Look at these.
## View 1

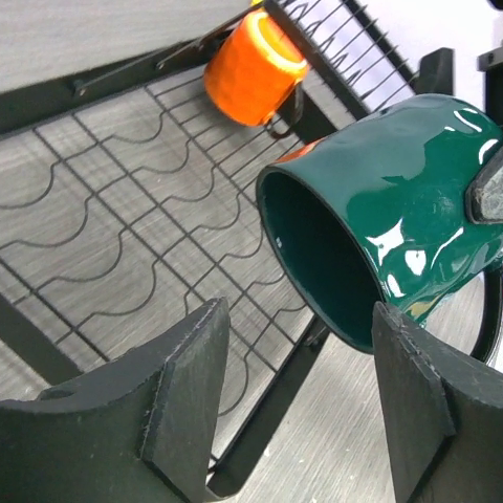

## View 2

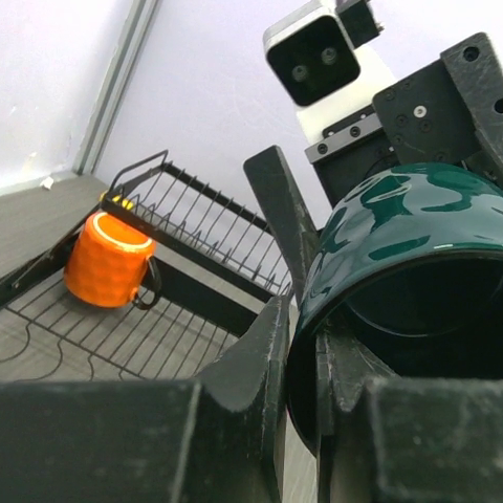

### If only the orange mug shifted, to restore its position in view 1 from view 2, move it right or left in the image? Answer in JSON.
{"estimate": "right"}

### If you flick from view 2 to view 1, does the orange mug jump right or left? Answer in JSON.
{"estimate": "right"}

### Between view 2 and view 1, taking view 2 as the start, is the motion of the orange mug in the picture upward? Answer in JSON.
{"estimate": "yes"}

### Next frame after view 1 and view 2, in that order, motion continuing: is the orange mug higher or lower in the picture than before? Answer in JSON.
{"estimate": "lower"}

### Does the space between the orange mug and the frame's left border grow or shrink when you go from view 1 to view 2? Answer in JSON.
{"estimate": "shrink"}

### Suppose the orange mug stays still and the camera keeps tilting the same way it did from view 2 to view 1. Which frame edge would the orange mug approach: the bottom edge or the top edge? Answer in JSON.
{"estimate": "the top edge"}

